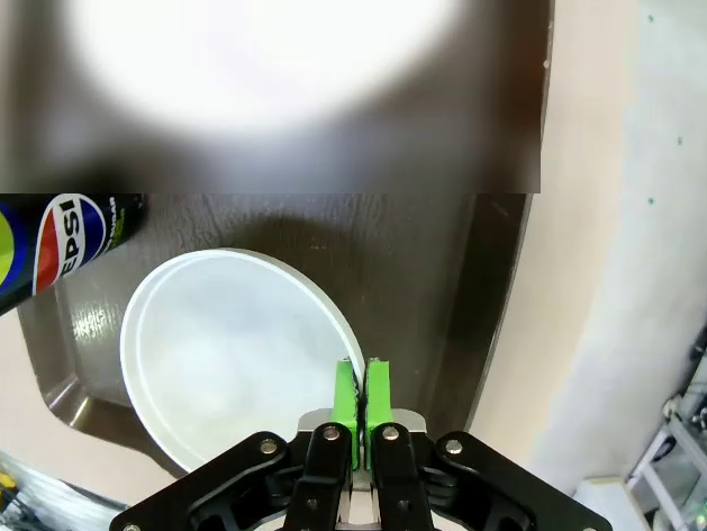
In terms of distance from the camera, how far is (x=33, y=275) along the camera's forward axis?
0.383 ft

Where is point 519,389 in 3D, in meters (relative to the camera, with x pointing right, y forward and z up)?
(0.103, 0.230, -0.076)

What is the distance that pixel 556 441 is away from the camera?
143.6 centimetres

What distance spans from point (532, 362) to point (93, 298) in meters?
0.271

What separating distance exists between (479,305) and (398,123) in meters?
0.094

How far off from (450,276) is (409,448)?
0.391ft

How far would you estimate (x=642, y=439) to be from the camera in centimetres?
143.6

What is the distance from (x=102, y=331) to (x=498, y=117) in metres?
0.259

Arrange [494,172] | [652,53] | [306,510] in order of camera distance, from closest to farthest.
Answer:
[306,510]
[494,172]
[652,53]

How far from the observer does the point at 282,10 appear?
16.2 cm

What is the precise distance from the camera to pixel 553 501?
0.075m

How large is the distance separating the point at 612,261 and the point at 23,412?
4.851 feet

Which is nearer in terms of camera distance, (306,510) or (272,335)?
(306,510)

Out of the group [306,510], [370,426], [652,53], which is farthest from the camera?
[652,53]

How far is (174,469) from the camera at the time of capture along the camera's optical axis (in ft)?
0.741

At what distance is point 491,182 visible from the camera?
0.597ft

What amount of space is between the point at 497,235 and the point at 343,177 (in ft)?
0.250

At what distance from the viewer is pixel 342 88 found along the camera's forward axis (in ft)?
0.572

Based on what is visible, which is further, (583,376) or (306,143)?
(583,376)

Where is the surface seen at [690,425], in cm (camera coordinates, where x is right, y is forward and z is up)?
(142.6, 119.9, -66.7)

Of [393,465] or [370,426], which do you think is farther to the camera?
[370,426]

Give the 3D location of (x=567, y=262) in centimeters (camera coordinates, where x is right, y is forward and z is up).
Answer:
(11.6, 20.1, 0.2)

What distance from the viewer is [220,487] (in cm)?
8.4
